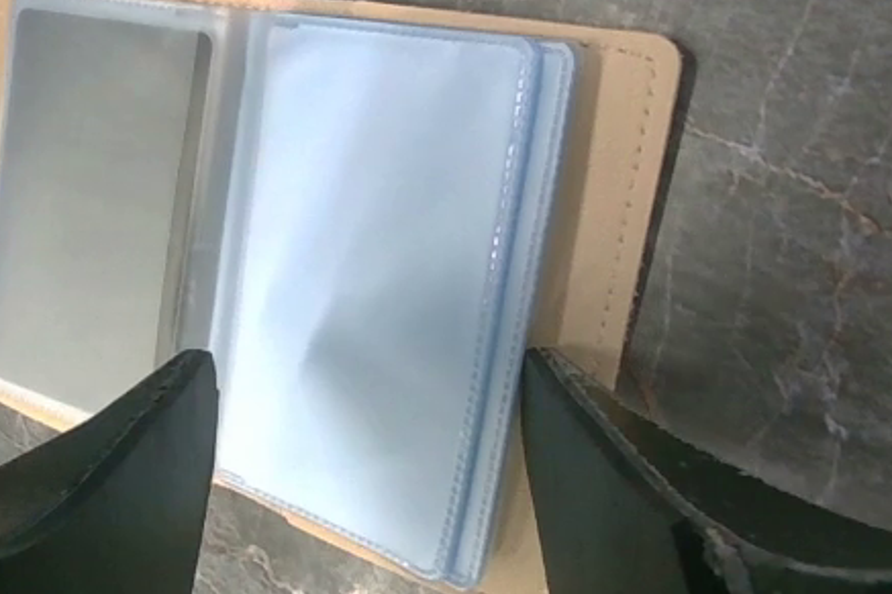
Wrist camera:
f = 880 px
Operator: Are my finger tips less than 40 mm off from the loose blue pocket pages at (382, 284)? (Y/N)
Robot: Y
